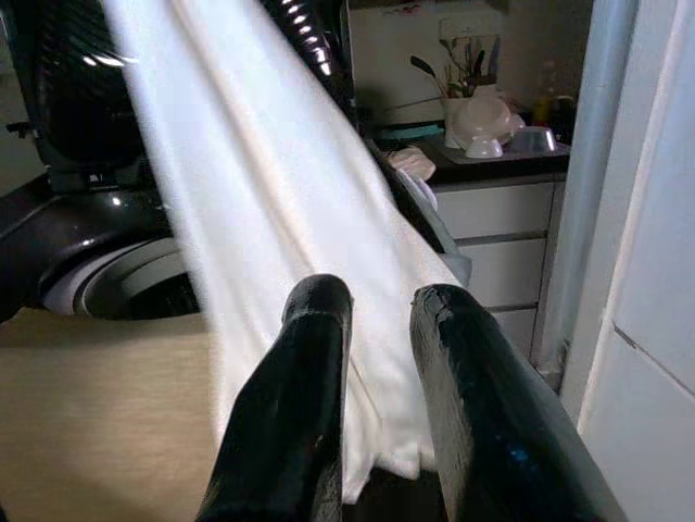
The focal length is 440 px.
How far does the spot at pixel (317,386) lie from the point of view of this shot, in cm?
approximately 6 cm

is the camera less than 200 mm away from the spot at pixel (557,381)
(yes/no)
no

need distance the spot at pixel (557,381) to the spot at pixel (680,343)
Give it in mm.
approximately 112 mm

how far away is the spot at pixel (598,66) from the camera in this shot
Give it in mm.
approximately 264 mm

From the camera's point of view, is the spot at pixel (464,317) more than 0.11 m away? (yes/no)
no

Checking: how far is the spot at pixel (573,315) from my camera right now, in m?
approximately 0.32 m

